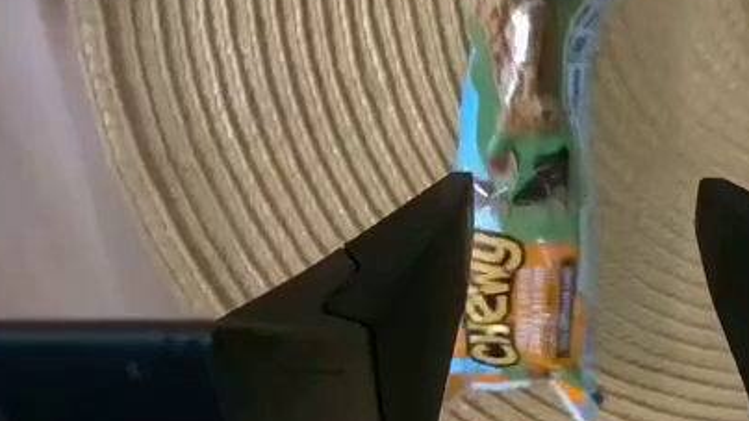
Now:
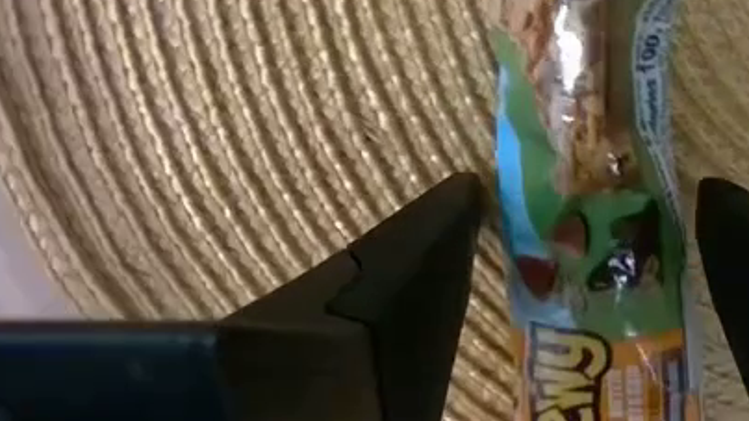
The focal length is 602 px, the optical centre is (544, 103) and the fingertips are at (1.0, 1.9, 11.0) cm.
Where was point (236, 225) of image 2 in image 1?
[259, 140]
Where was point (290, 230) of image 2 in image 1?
[298, 149]
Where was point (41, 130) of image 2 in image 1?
[127, 48]
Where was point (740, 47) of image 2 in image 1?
[645, 61]
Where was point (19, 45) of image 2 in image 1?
out of view
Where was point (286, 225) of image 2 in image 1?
[296, 145]
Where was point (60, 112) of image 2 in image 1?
[143, 37]
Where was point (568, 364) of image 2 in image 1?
[493, 259]
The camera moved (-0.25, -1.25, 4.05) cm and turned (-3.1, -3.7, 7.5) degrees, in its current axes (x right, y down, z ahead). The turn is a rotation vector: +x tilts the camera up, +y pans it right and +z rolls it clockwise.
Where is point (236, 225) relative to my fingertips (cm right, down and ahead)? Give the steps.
Match in image 1: (259, 140)
Lens distortion: small
Corrected for the turn = (259, 140) rotated by (3.1, 3.7, -7.5) degrees = (311, 140)
Disparity in y = 140 − 225 = -85 px
Pixels from centre = 140 − 103 = 37 px
Depth = (focal length × move down − pixels from centre × move ahead) ÷ disparity = (602 × (-1.25) − 37 × 4.05) ÷ (-85) = (-752.5 − 149.85) ÷ (-85) = -902.35 ÷ (-85) = 10.6 cm
Right of the camera = (x − centre x) × depth ÷ focal length = (236 − 544) × 10.6 ÷ 602 = -5.4 cm
Down from the camera = (y − centre y) × depth ÷ focal length = (225 − 103) × 10.6 ÷ 602 = 2.1 cm
From the fingertips = (right, down, depth) − fingertips = (-5.4, 2.1, 10.6) − (1.0, 1.9, 11.0) = (-6.4, 0.2, -0.4) cm
If I closed now, would that point be between the fingertips? no
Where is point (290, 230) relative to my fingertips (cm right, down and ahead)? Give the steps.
Match in image 1: (298, 149)
Lens distortion: small
Corrected for the turn = (298, 149) rotated by (3.1, 3.7, -7.5) degrees = (349, 144)
Disparity in y = 144 − 230 = -86 px
Pixels from centre = 144 − 103 = 41 px
Depth = (focal length × move down − pixels from centre × move ahead) ÷ disparity = (602 × (-1.25) − 41 × 4.05) ÷ (-86) = (-752.5 − 166.05) ÷ (-86) = -918.55 ÷ (-86) = 10.7 cm
Right of the camera = (x − centre x) × depth ÷ focal length = (290 − 544) × 10.7 ÷ 602 = -4.5 cm
Down from the camera = (y − centre y) × depth ÷ focal length = (230 − 103) × 10.7 ÷ 602 = 2.3 cm
From the fingertips = (right, down, depth) − fingertips = (-4.5, 2.3, 10.7) − (1.0, 1.9, 11.0) = (-5.5, 0.4, -0.3) cm
If I closed now, would that point be between the fingertips? no
